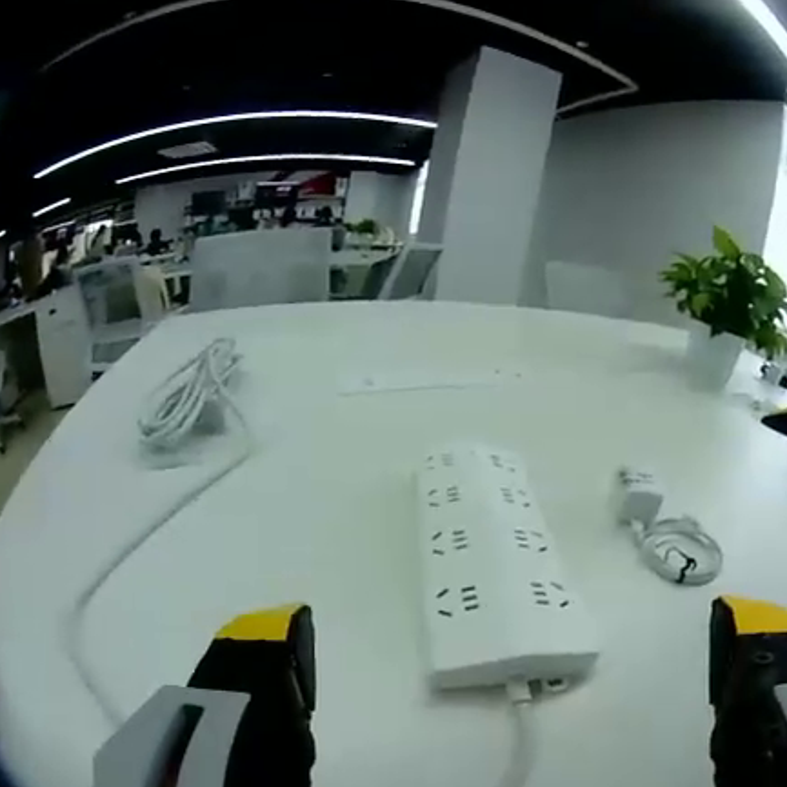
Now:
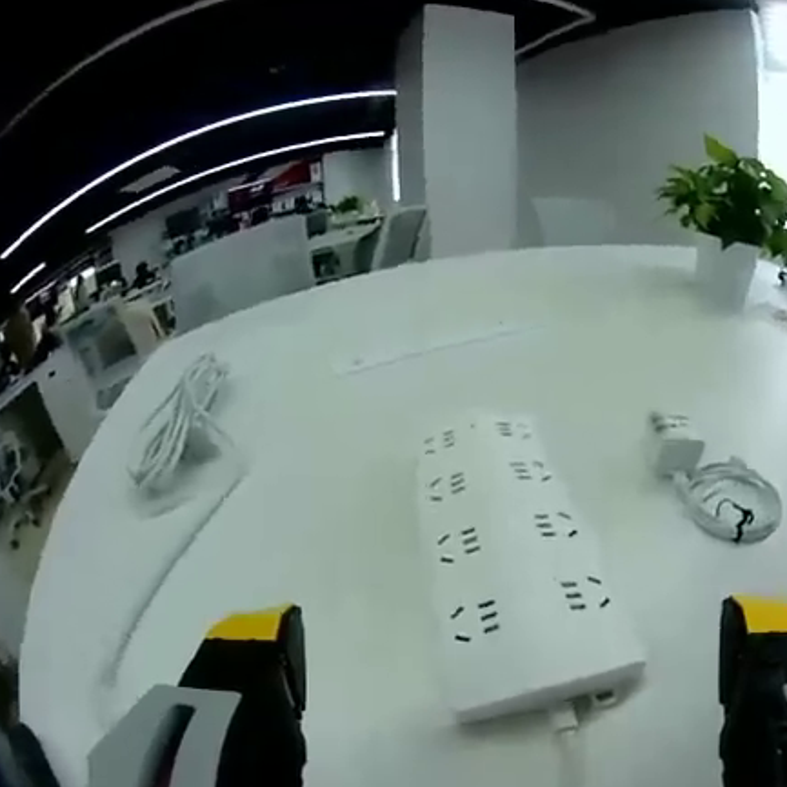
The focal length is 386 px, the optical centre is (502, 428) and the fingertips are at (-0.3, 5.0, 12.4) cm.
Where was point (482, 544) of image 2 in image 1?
[469, 544]
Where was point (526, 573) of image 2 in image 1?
[503, 571]
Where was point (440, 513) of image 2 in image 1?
[435, 515]
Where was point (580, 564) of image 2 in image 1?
[547, 572]
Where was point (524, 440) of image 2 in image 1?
[511, 472]
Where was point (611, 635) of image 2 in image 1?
[570, 628]
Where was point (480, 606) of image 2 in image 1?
[463, 590]
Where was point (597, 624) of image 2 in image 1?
[558, 618]
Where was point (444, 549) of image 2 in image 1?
[436, 544]
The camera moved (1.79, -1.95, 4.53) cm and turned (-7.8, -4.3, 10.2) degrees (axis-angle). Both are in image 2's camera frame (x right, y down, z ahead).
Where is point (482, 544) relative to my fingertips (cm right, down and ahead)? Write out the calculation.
Match in image 1: (469, 544)
Lens distortion: small
Without the rotation = (469, 544) rotated by (7.8, 4.3, -10.2) degrees = (514, 490)
Parallax in y = 490 − 544 = -54 px
Pixels from centre = 490 − 428 = 62 px
Depth = (focal length × move down − pixels from centre × move ahead) ÷ parallax = (386 × (-1.95) − 62 × 4.53) ÷ (-54) = (-752.7 − 280.86) ÷ (-54) = -1033.56 ÷ (-54) = 19.1 cm
Right of the camera ≈ -1.0 cm
Down from the camera ≈ 5.9 cm
Offset = (right, down, depth) − fingertips = (-1.0, 5.9, 19.1) − (-0.3, 5.0, 12.4) = (-0.7, 0.9, 6.7) cm
If I closed now, would that point be between the fingertips? no
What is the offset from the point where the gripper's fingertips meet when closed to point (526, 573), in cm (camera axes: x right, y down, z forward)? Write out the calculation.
Match in image 1: (503, 571)
Lens distortion: small
Without the rotation = (503, 571) rotated by (7.8, 4.3, -10.2) degrees = (551, 510)
Parallax in y = 510 − 573 = -63 px
Pixels from centre = 510 − 428 = 82 px
Depth = (focal length × move down − pixels from centre × move ahead) ÷ parallax = (386 × (-1.95) − 82 × 4.53) ÷ (-63) = (-752.7 − 371.46) ÷ (-63) = -1124.16 ÷ (-63) = 17.8 cm
Right of the camera ≈ 1.2 cm
Down from the camera ≈ 7.0 cm
Offset = (right, down, depth) − fingertips = (1.2, 7.0, 17.8) − (-0.3, 5.0, 12.4) = (1.5, 2.0, 5.4) cm
If I closed now, would that point be between the fingertips? no
